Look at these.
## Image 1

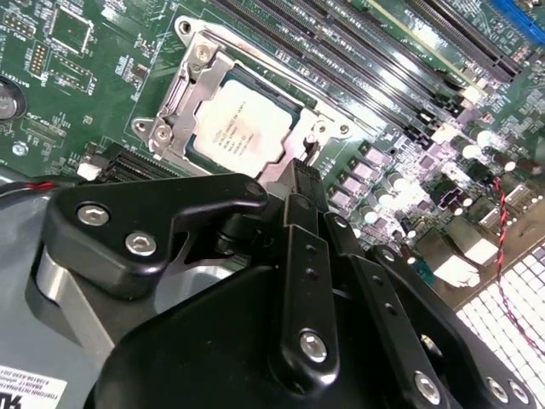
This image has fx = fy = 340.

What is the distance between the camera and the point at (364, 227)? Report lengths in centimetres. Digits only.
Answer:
21.7
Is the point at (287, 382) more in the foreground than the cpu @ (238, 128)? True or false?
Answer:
True.
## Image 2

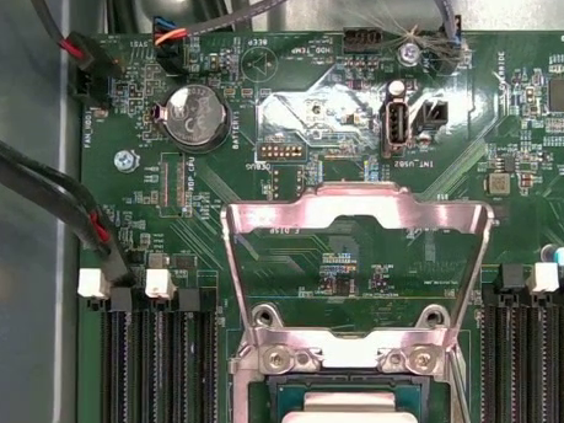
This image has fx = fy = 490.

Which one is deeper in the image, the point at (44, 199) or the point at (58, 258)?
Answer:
point at (58, 258)
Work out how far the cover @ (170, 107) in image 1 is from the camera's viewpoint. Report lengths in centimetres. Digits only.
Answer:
16.9
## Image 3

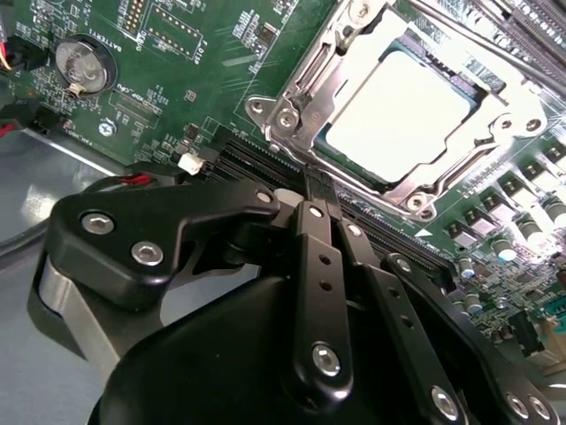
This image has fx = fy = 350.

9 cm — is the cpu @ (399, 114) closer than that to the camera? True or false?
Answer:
False.
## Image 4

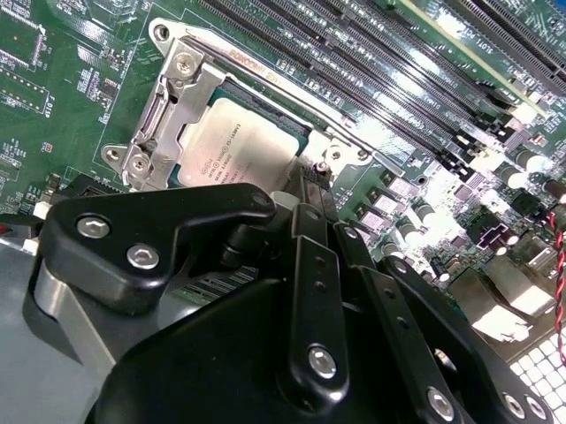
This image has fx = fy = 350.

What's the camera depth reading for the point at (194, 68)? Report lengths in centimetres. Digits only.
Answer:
13.0
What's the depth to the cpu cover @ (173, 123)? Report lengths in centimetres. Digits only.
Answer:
13.9
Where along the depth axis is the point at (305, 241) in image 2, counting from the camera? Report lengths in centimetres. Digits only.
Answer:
16.1
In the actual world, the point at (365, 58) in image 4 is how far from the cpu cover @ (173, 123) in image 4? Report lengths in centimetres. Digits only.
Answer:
7.9
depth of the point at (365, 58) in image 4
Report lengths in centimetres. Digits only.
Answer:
13.4
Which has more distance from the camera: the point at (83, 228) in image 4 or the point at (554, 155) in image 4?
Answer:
point at (554, 155) in image 4
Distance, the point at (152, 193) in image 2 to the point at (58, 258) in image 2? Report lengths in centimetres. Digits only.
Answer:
3.6
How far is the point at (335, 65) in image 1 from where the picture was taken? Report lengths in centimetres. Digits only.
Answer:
16.5
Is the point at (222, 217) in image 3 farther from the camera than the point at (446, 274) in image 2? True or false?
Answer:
False.
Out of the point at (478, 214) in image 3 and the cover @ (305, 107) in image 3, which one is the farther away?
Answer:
point at (478, 214) in image 3
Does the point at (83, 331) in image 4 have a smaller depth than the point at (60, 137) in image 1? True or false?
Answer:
True.
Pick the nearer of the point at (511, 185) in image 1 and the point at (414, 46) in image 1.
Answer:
point at (414, 46) in image 1
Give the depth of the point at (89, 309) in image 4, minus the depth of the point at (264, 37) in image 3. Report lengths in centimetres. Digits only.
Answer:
-6.0
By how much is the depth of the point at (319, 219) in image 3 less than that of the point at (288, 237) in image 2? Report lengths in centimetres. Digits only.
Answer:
4.5
